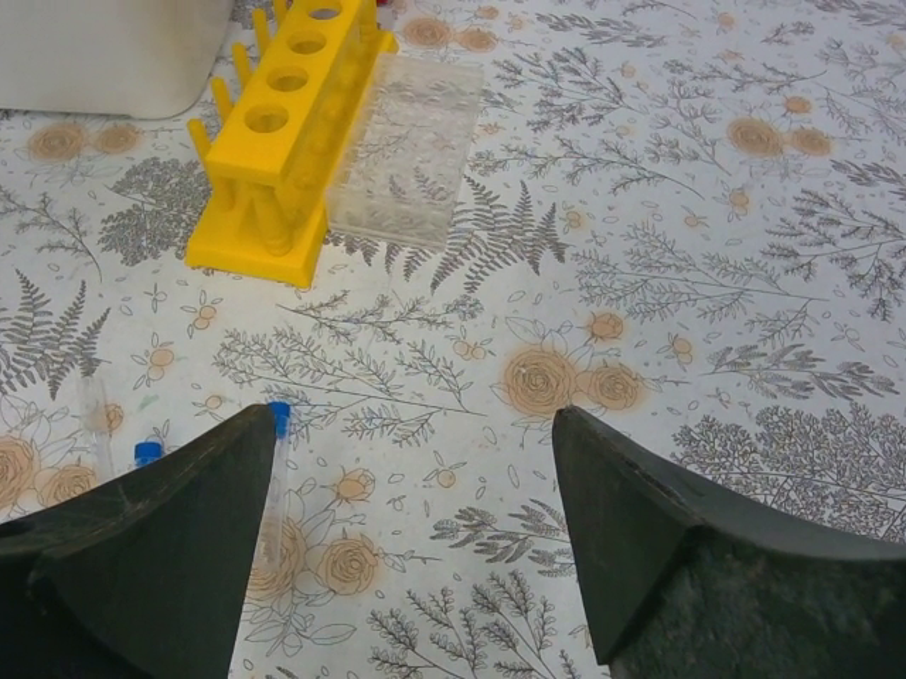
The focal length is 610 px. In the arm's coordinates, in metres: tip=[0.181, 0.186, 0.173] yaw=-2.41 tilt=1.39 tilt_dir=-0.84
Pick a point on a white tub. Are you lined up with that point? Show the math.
White tub: at (62, 55)
Spot straight below the gripper: (415, 555)
Error right in the picture ≈ -0.226 m
Error up in the picture ≈ 0.297 m
Picture right, in the arm's axes = (cos(yaw), sin(yaw)) = (cos(-2.41), sin(-2.41)) = (-0.744, -0.668)
Picture up, in the arm's axes = (-sin(yaw), cos(yaw)) = (0.668, -0.744)
Move = error right · picture right + error up · picture up = -0.226 · (-0.744, -0.668) + 0.297 · (0.668, -0.744) = (0.367, -0.070) m
Goal = tip + move = (0.181, 0.186) + (0.367, -0.070) = (0.548, 0.116) m
Length of the move = √(0.367² + (-0.070)²) = 0.374 m
Lined up (within 0.02 m)? 0.374 ≥ 0.02, so no
